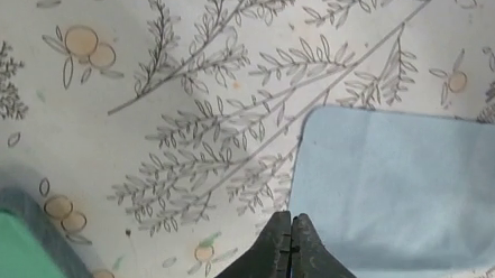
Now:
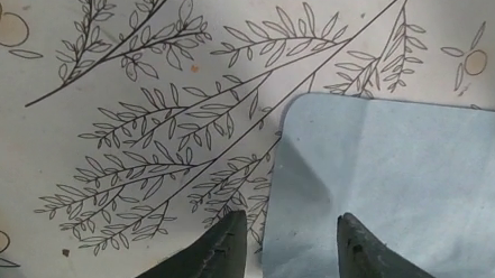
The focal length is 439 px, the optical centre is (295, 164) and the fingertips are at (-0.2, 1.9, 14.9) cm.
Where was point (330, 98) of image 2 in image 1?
[340, 110]
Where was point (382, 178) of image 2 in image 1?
[382, 176]
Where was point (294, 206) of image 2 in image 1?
[311, 198]
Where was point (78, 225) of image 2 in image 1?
[139, 210]
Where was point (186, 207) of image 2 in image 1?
[225, 197]
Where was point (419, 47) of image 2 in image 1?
[411, 70]
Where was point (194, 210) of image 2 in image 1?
[231, 199]
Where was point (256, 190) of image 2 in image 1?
[280, 183]
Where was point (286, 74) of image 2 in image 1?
[307, 90]
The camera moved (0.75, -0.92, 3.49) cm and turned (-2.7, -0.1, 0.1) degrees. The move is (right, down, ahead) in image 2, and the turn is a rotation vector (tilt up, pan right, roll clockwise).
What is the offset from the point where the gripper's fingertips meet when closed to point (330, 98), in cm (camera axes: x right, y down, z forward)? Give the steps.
Same point in image 1: (340, 110)
Lens distortion: small
Without the rotation = (340, 110) rotated by (2.7, 0.1, -0.1) degrees = (341, 89)
Disparity in x = 341 - 330 = 11 px
Pixels from centre = 341 - 295 = 46 px
Depth = (focal length × move right - pixels from centre × move ahead) / disparity = (439 × 0.75 - 46 × 3.49) / 11 = (329.25 - 160.54) / 11 = 168.71 / 11 = 15.3 cm
Right of the camera = (x - centre x) × depth / focal length = (330 - 295) × 15.3 / 439 = 1.2 cm
Down from the camera = (y - centre y) × depth / focal length = (98 - 164) × 15.3 / 439 = -2.3 cm
Offset = (right, down, depth) - fingertips = (1.2, -2.3, 15.3) - (-0.2, 1.9, 14.9) = (1.4, -4.2, 0.4) cm
Would closing now pinch that exact spot? no
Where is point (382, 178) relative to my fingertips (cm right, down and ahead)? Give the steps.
Same point in image 1: (382, 176)
Lens distortion: small
Without the rotation = (382, 176) rotated by (2.7, 0.1, -0.1) degrees = (383, 155)
Disparity in y = 155 - 178 = -23 px
Pixels from centre = 155 - 164 = -9 px
Depth = (focal length × move down - pixels from centre × move ahead) / disparity = (439 × (-0.92) - (-9) × 3.49) / (-23) = (-403.88 - (-31.41)) / (-23) = -372.47 / (-23) = 16.2 cm
Right of the camera = (x - centre x) × depth / focal length = (382 - 295) × 16.2 / 439 = 3.2 cm
Down from the camera = (y - centre y) × depth / focal length = (178 - 164) × 16.2 / 439 = 0.5 cm
Offset = (right, down, depth) - fingertips = (3.2, 0.5, 16.2) - (-0.2, 1.9, 14.9) = (3.4, -1.4, 1.3) cm
Would closing now pinch that exact spot? no
